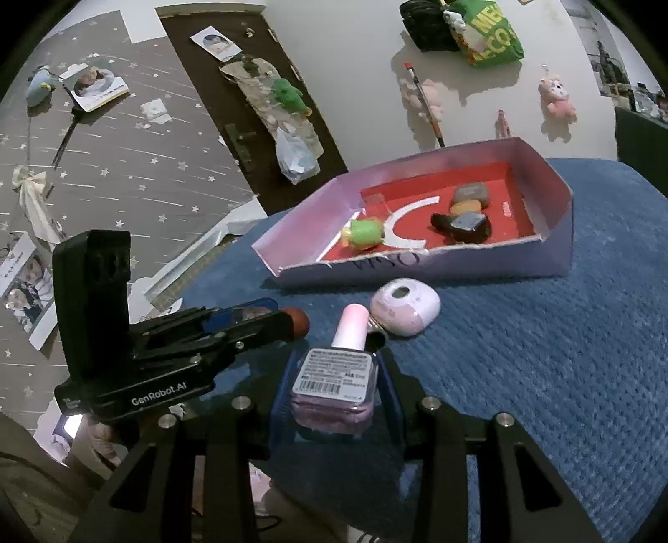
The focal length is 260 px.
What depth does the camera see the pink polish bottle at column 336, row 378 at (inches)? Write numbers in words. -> four inches
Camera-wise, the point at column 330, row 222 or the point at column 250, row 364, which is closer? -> the point at column 250, row 364
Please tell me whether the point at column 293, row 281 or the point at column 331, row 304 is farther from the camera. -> the point at column 293, row 281
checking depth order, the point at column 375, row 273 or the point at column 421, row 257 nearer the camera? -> the point at column 421, row 257
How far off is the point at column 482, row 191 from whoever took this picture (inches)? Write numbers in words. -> ten inches
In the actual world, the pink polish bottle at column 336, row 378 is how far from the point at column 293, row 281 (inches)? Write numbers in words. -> eight inches
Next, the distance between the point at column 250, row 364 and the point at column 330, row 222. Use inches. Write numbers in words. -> ten inches
